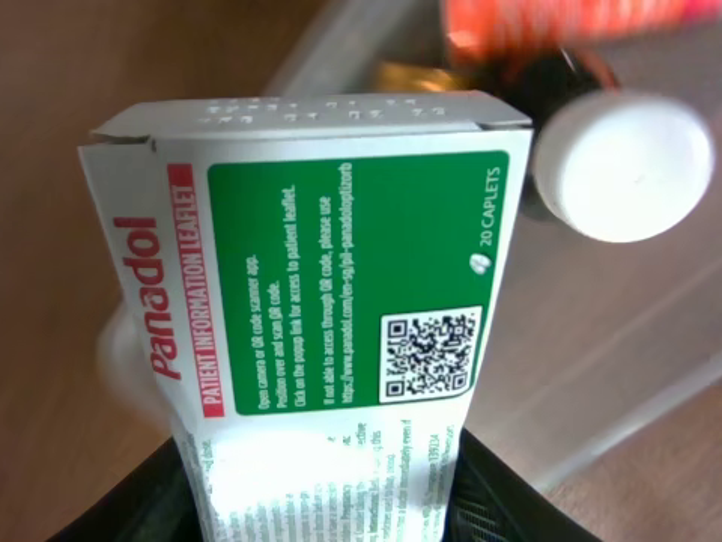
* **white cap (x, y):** (623, 166)
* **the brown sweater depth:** Not in the image.
